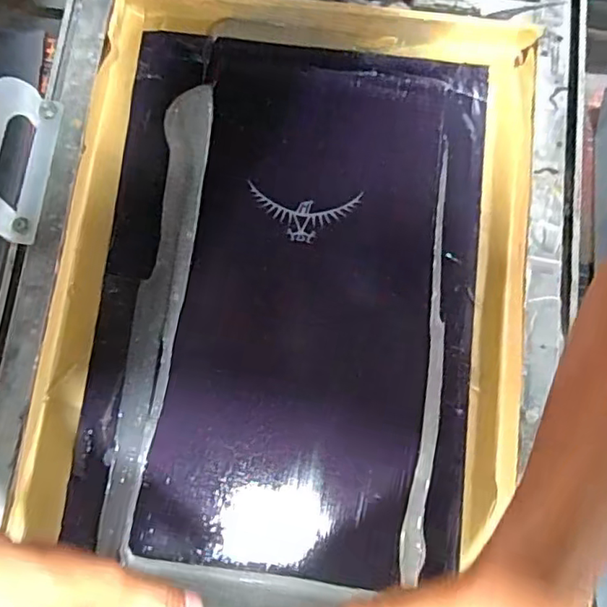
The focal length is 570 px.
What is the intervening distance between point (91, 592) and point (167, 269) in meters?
0.25

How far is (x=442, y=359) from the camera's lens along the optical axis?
1.445 ft

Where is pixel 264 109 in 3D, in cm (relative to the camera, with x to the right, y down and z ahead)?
(-3.4, -16.2, 47.8)

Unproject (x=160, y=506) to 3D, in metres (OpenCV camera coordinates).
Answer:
(-0.106, 0.149, 0.404)

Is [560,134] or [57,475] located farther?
[560,134]

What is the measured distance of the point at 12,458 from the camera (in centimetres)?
38.2

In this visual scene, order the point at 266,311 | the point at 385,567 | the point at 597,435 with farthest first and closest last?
the point at 266,311 > the point at 385,567 > the point at 597,435

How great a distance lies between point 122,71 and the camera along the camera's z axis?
1.602 feet

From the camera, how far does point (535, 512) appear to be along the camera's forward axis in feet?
0.83

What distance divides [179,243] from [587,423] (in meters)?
0.31

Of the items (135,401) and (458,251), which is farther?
(458,251)

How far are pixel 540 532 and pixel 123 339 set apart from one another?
12.21 inches

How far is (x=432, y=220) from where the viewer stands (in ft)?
1.54

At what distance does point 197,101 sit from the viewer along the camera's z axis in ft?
1.56

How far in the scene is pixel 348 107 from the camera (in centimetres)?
48.6

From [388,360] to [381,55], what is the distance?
0.26 m

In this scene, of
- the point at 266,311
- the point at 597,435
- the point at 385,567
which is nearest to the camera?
the point at 597,435

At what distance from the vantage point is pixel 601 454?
0.25 metres

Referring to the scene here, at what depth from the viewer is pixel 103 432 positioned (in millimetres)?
413

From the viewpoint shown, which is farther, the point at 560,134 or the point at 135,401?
the point at 560,134

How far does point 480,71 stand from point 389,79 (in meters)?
0.08

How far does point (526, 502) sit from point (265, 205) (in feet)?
0.96

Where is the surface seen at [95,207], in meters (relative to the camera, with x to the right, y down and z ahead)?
(-0.172, -0.079, 0.454)
